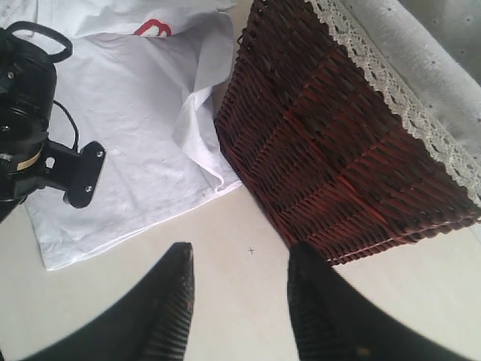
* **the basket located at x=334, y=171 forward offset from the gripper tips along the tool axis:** 25.8 cm
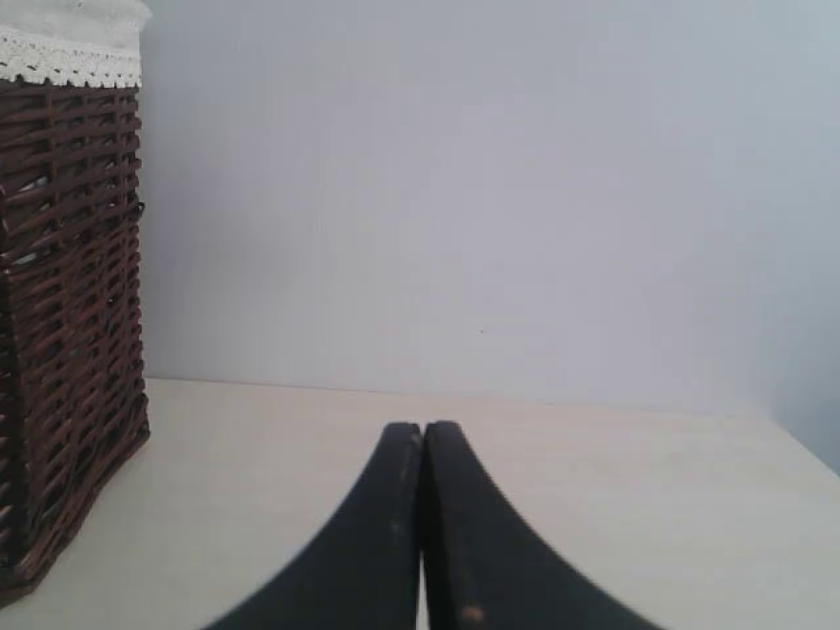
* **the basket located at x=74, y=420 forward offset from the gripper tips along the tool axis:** 27.8 cm
